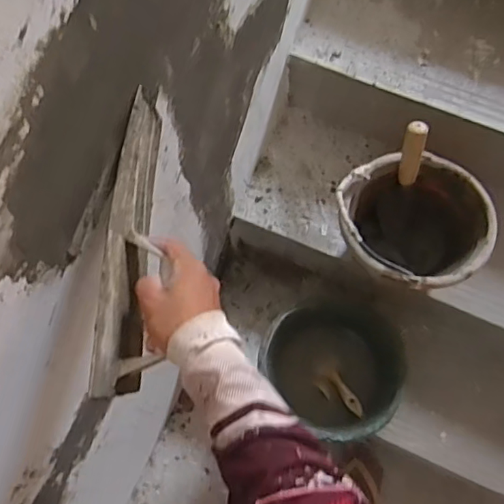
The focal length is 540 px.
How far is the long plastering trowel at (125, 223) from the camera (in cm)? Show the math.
Edges: (140, 84), (107, 397)
Real size: about 31.6 cm
Apparent size = sqrt((140 - 107)^2 + (397 - 84)^2) = 315 px
Distance = focal length * real size / apparent size = 540 * 31.6 / 315 = 54.2 cm
